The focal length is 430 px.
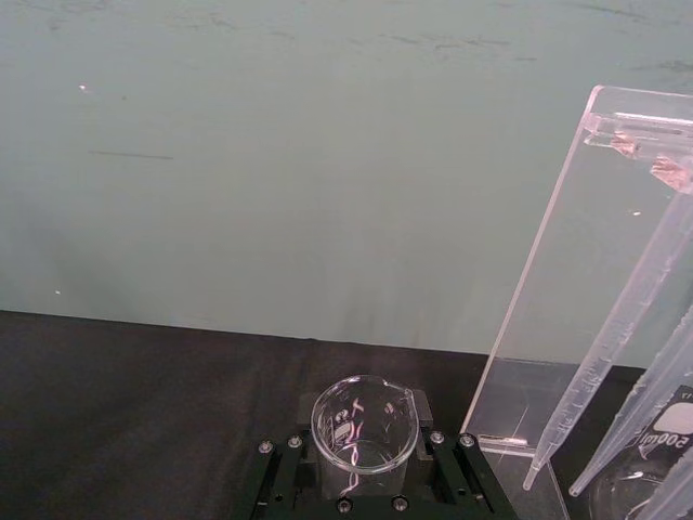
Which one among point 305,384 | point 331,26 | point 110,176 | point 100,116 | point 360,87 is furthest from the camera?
point 110,176

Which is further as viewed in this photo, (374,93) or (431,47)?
(374,93)

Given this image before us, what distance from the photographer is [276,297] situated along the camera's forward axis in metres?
0.756

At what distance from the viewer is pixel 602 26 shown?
0.479 m

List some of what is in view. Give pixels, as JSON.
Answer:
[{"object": "tall acrylic stand", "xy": [563, 294]}, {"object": "small glass beaker", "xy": [365, 416]}]

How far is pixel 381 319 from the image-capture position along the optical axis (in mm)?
780

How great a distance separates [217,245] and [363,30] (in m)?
0.387

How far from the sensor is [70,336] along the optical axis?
0.902ft

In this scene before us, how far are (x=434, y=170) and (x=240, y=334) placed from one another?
0.404 m

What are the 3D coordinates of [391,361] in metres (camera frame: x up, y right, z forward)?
(-0.066, 0.031, 0.280)

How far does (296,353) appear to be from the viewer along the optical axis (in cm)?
28.1

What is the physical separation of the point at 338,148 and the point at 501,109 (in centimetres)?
21.7

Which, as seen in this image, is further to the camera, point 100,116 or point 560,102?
point 100,116

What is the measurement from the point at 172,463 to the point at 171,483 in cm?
1.1

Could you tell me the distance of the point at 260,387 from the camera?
258 millimetres

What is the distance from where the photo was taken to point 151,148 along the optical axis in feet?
1.963

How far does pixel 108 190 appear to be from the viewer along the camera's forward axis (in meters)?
0.636

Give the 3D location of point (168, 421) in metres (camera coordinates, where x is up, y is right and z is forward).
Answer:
(-0.088, -0.097, 0.232)
